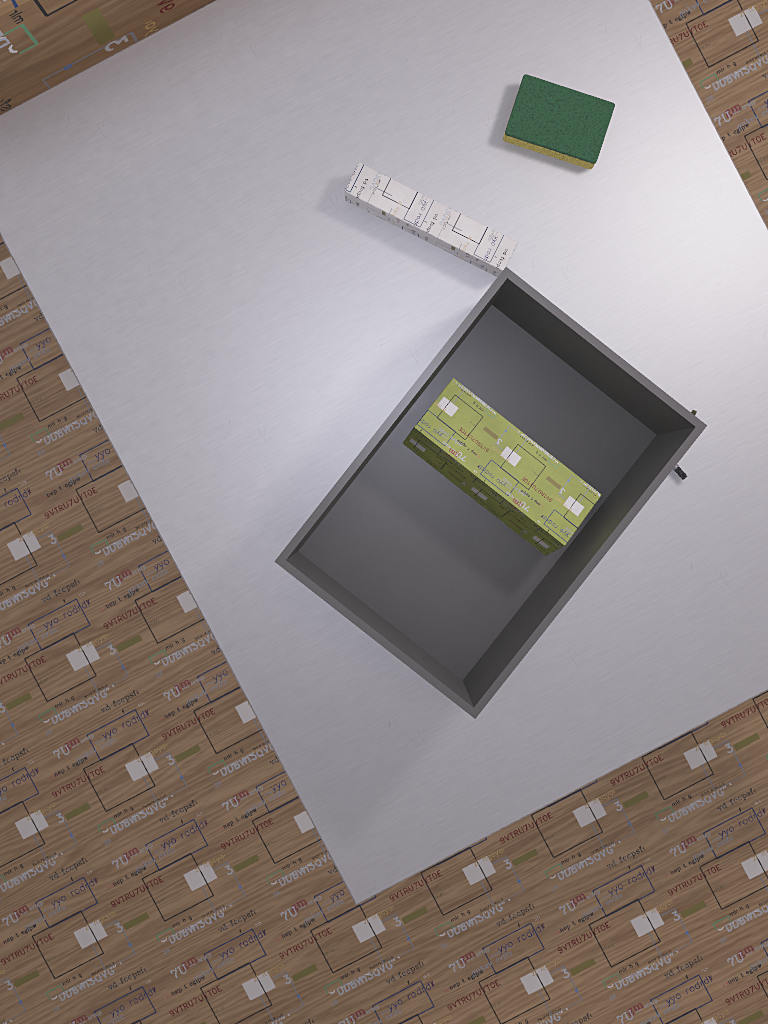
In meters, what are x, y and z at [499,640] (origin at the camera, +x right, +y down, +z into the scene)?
(0.131, 0.146, 1.302)

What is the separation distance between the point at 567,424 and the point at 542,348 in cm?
9.3

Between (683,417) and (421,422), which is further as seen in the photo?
(421,422)

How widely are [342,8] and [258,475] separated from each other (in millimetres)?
547

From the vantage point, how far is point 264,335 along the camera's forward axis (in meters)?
1.33

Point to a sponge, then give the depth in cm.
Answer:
[558,121], 129.4 cm

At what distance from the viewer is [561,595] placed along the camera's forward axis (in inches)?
46.01

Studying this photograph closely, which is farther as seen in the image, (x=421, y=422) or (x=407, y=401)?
(x=421, y=422)

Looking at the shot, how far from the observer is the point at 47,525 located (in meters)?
2.01

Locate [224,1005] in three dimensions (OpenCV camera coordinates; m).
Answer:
(-0.282, 0.873, 2.025)

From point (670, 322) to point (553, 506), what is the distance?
0.27 meters

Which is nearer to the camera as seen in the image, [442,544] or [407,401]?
[407,401]

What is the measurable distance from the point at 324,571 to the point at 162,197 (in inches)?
18.58

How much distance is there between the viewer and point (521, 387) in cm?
132.6

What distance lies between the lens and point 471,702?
119.3cm

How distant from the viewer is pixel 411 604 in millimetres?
1331

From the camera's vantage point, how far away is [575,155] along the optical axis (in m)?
1.29

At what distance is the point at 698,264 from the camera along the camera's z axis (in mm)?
1326
